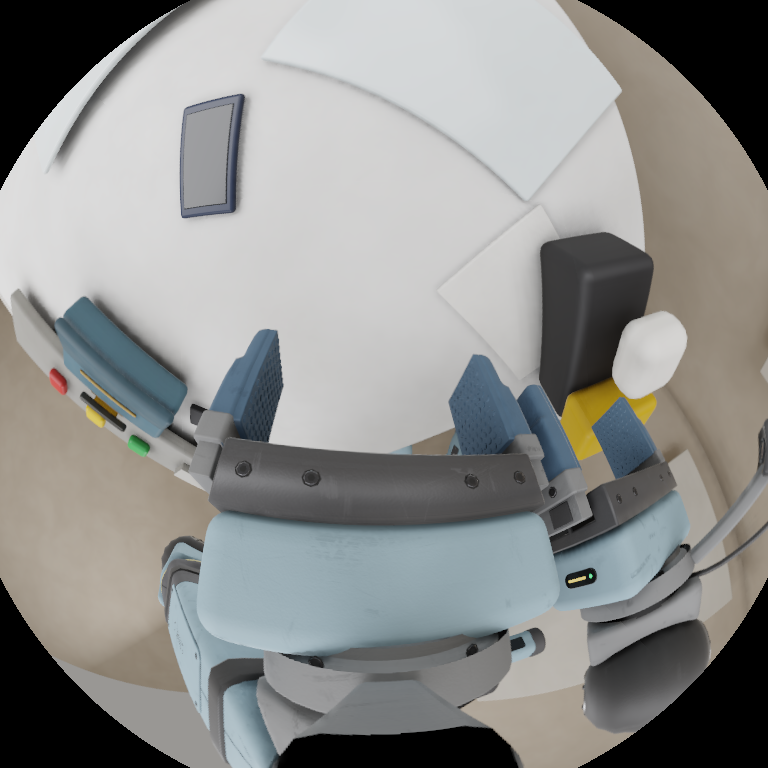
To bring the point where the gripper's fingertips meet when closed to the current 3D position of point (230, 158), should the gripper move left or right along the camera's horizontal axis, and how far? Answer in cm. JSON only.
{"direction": "left", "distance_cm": 13.6}

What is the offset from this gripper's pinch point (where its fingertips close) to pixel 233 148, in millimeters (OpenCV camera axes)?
(-132, -207, 6)

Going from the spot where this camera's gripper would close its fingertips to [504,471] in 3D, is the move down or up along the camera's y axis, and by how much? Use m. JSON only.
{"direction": "down", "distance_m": 0.034}

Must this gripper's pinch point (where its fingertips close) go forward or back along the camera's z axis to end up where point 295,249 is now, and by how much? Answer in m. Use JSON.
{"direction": "forward", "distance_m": 0.100}

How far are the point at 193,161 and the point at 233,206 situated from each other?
7.2 cm

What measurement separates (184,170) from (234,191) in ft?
0.22

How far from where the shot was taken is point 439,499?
0.06 metres

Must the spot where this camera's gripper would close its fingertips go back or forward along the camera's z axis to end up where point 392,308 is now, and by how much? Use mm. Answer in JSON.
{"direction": "forward", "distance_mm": 160}

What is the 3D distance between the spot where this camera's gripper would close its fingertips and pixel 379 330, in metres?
0.19

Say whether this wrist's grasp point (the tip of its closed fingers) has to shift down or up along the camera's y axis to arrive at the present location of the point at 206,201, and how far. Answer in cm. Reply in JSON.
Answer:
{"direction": "up", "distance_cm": 17.2}

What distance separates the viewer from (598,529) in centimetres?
6.8

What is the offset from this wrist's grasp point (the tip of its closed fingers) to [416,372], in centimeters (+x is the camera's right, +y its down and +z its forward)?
(5.1, -0.9, 23.4)

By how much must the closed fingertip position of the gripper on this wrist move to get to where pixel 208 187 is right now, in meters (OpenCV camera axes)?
(-0.164, -0.182, 0.026)

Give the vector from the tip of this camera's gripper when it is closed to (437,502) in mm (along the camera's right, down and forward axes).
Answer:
(19, 37, -71)

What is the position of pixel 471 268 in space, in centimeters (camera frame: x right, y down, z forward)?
(9.4, -12.4, 25.0)

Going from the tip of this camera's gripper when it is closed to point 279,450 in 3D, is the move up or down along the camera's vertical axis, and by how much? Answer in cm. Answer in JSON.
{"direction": "down", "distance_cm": 2.5}

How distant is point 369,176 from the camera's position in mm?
184

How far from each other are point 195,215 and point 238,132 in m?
0.10

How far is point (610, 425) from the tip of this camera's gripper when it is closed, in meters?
0.18

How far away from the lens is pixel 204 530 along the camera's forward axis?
2.07 metres
